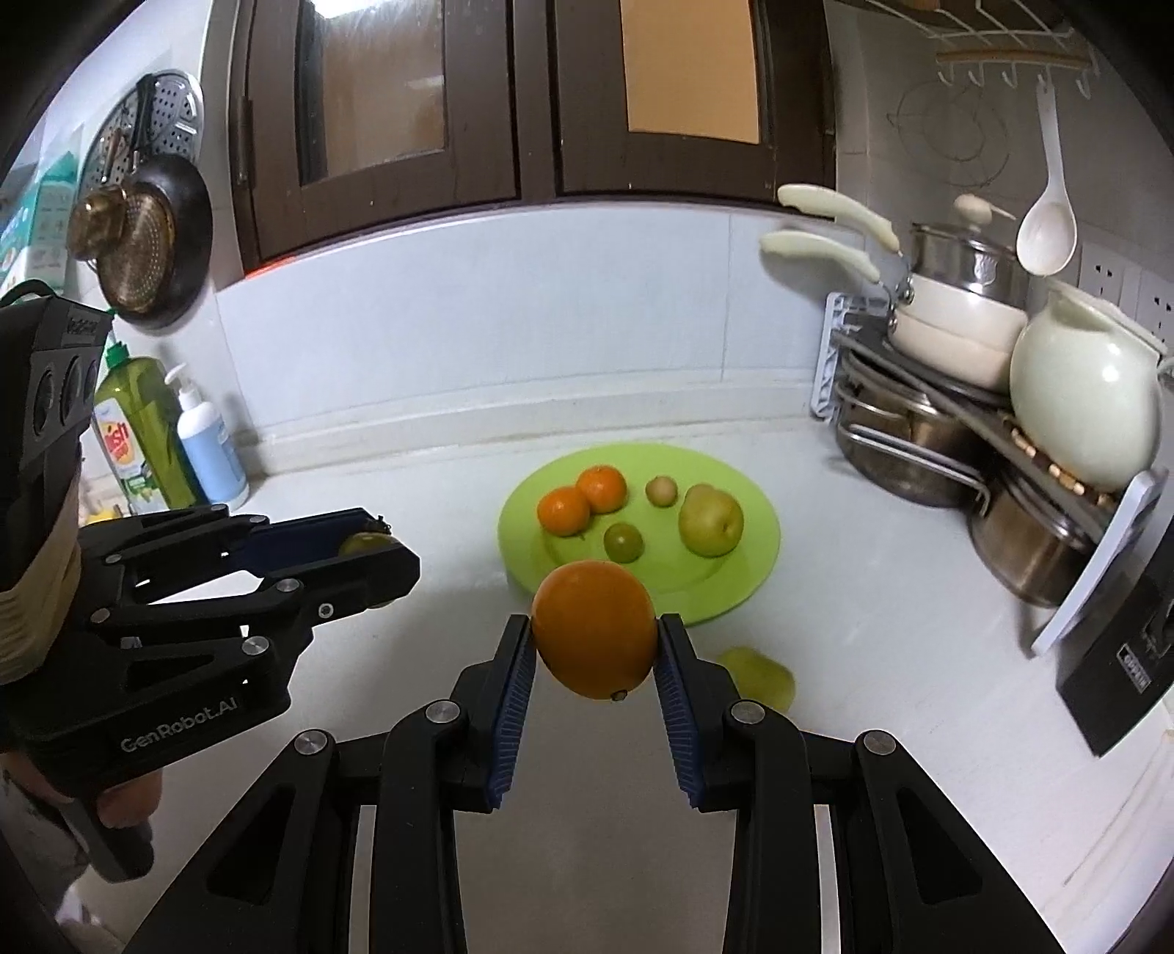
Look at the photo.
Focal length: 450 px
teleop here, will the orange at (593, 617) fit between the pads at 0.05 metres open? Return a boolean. true
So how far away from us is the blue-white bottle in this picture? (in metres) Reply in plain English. Estimated at 0.381 metres.
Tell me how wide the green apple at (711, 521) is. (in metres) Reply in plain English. About 0.049 metres across.
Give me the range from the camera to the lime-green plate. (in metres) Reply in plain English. The lime-green plate sits about 0.296 metres away.
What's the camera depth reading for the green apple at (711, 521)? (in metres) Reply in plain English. That's 0.305 metres.
